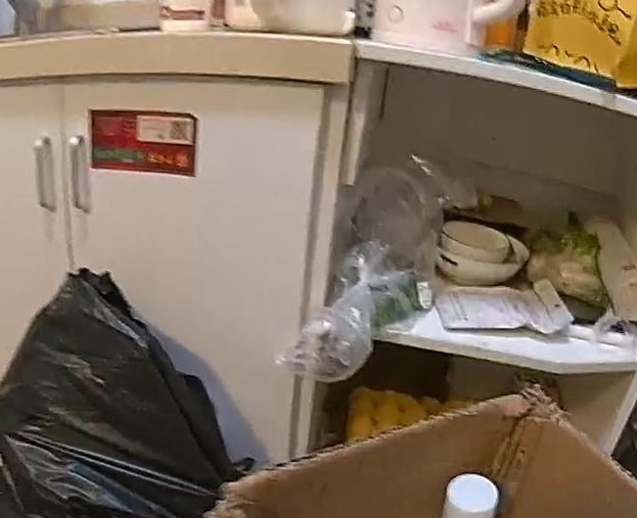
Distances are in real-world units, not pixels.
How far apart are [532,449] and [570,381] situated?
2.589 feet

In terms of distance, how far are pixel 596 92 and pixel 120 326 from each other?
0.629 meters

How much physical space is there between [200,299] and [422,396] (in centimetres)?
52.9

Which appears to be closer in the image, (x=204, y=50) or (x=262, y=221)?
(x=204, y=50)

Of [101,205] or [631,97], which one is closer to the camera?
[631,97]

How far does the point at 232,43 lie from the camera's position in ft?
2.109

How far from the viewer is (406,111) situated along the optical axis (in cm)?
105.2

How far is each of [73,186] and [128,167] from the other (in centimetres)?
8.7

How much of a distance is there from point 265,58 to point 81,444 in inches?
20.78

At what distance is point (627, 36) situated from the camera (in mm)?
659

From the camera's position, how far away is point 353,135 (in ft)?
2.326

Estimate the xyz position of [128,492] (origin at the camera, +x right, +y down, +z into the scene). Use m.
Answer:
(-0.251, 0.294, 0.716)

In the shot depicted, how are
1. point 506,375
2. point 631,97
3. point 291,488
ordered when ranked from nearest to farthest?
point 291,488, point 631,97, point 506,375

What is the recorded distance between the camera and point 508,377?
117.3 centimetres

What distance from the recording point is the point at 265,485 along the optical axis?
28.6cm

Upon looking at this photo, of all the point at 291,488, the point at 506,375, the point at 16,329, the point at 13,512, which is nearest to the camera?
the point at 291,488

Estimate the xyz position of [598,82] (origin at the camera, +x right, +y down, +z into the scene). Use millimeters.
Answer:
(312, -216, 622)

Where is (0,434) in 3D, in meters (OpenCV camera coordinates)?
(-0.446, 0.223, 0.733)

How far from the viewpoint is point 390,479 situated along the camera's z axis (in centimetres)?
33.7

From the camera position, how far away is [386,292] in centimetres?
76.9

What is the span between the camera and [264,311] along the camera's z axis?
0.783m

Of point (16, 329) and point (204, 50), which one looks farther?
point (16, 329)

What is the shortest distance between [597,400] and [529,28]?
0.615 m
